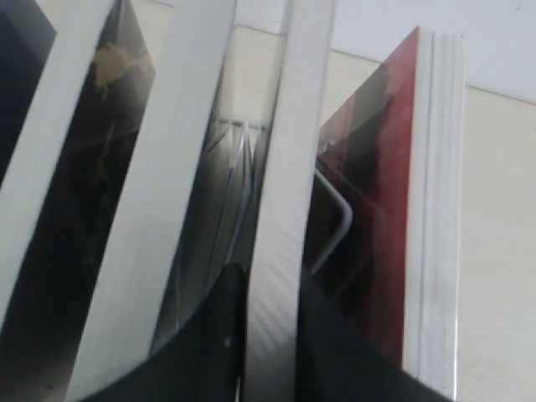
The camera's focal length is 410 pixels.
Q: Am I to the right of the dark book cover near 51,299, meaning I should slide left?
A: Yes.
